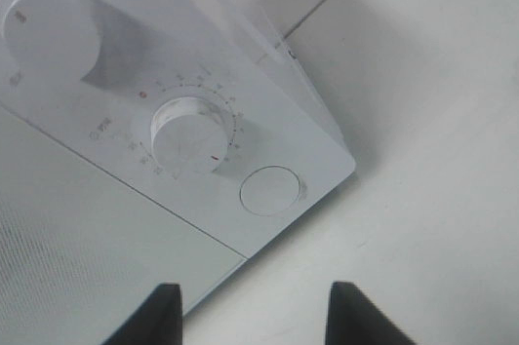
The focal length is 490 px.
If you subtract the horizontal image position of the round control at (51, 31) from that of the round button at (269, 190), measured from the left edge, is the result positive? yes
To touch the round control at (51, 31) and then the round button at (269, 190), should the gripper travel to the right or left? right
If the photo were rotated 90 degrees clockwise, which would be further right: the round control at (51, 31) or the round button at (269, 190)? the round control
